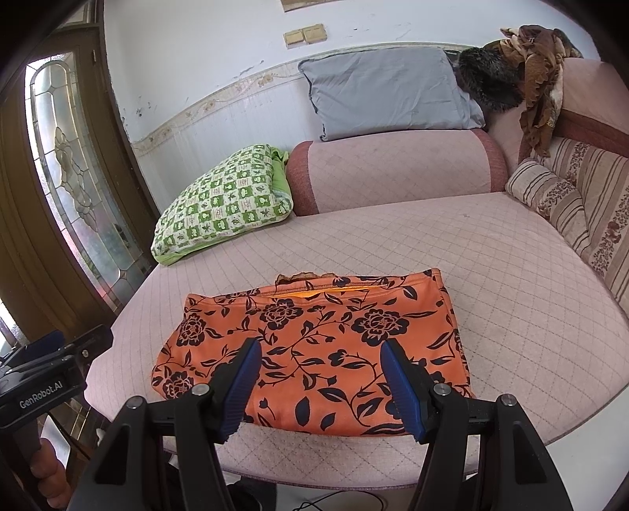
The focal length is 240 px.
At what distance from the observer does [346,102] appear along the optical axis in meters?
0.69

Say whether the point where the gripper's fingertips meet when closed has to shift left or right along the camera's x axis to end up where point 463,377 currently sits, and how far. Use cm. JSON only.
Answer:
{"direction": "right", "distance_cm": 15.2}

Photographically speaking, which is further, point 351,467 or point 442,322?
point 442,322

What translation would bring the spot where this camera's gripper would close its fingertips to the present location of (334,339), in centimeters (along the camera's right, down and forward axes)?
(2.0, 4.7, 18.4)

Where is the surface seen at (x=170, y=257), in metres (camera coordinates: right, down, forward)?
(-0.499, -0.064, 0.699)

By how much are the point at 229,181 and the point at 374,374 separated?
2.231 ft

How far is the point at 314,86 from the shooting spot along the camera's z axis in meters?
0.69

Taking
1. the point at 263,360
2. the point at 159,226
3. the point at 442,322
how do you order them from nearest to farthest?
the point at 442,322, the point at 263,360, the point at 159,226

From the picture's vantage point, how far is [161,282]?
645 mm

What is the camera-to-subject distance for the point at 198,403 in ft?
0.22

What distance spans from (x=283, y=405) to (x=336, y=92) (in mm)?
920

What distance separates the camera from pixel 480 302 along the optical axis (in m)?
0.33

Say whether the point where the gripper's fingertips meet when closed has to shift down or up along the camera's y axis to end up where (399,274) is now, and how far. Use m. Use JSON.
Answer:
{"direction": "up", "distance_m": 0.041}

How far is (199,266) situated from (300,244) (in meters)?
0.32

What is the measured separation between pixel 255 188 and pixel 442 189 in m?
0.58

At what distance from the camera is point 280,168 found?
78.8cm

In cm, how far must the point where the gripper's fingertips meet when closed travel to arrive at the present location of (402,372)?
5.2

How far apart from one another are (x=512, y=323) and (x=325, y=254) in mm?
403

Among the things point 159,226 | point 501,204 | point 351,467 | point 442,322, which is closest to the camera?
point 351,467

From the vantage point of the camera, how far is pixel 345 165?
2.313 feet

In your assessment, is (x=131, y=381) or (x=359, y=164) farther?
(x=359, y=164)

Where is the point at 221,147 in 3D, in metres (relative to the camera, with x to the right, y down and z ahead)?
(-0.462, -0.611, 0.963)

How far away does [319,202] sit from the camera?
2.497 feet

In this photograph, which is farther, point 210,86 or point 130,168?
point 130,168

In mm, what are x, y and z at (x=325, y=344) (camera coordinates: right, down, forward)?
(9, 90, 310)

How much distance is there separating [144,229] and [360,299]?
1226mm

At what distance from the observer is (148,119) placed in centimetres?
84.8
